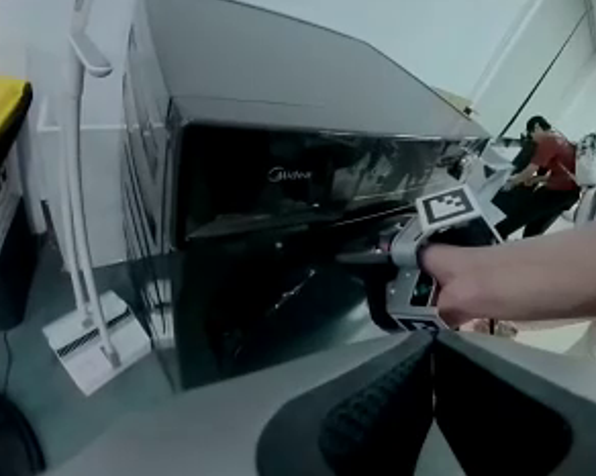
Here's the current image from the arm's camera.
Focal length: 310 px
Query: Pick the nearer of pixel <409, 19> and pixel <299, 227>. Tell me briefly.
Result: It looks like pixel <299, 227> is nearer.
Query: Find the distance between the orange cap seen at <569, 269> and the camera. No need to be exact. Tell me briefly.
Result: This photo doesn't show any orange cap.
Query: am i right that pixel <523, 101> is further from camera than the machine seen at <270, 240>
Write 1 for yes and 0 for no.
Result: 1
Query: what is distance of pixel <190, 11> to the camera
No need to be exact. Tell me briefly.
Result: Roughly 17 inches from the viewpoint.
